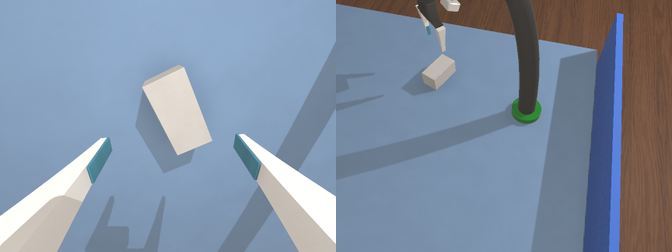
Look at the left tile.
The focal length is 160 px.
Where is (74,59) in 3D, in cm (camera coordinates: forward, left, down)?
(19.9, 11.8, -8.3)

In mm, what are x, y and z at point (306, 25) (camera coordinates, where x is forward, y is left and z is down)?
(201, -176, -127)

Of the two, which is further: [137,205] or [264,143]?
[137,205]

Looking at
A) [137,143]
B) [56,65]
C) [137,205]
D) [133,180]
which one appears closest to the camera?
[56,65]

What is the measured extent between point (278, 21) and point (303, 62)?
69mm

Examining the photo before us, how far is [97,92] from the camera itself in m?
0.22

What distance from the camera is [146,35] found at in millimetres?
193

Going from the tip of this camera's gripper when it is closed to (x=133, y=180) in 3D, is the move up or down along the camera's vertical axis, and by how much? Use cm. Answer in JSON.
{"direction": "down", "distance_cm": 8.7}

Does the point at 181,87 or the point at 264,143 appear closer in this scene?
the point at 181,87

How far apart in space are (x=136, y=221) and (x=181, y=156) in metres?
0.18

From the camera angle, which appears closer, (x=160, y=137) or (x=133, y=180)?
(x=160, y=137)

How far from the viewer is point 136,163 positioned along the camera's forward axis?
0.884 feet

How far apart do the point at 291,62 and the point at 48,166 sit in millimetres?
398

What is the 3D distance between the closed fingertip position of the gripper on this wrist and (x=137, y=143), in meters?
0.15

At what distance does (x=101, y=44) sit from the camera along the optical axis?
0.19 m

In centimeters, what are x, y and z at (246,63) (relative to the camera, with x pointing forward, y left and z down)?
(21.5, -10.7, -8.4)

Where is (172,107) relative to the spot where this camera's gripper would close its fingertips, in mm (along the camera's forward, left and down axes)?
(73, -2, -32)

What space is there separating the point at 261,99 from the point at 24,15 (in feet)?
1.04

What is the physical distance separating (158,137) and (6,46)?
21.9 cm

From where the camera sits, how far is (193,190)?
303mm

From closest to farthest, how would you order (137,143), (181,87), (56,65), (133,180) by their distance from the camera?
(181,87), (56,65), (137,143), (133,180)

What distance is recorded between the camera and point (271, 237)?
38.3 cm

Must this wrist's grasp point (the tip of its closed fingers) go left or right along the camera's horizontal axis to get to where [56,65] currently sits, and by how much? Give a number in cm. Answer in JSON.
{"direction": "left", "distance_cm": 14.3}

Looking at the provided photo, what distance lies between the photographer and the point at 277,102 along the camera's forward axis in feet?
0.79

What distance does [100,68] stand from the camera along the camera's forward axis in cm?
20.5

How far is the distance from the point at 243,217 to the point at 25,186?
42.6 centimetres

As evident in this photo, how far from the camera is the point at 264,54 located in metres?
0.21
